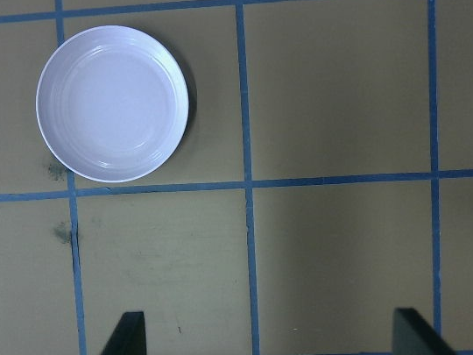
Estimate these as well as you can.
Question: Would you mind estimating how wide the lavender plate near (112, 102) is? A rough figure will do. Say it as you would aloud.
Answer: eight inches

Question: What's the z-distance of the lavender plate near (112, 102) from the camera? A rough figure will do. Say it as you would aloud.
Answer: twenty-one inches

